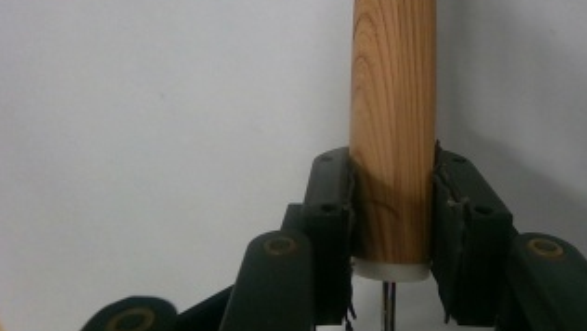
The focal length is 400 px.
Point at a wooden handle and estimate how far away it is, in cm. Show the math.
Location: (394, 41)
Endpoints: (352, 109), (434, 110)
Span in pixels = sqrt((434 - 352)^2 + (110 - 109)^2) = 82 px
Physical span ≈ 2.0 cm
Distance from the camera = focal length * physical span / span in pixels = 400 * 2.0 / 82 = 9.8 cm
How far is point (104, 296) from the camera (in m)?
0.167
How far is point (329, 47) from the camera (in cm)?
14.5
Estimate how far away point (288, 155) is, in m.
0.146
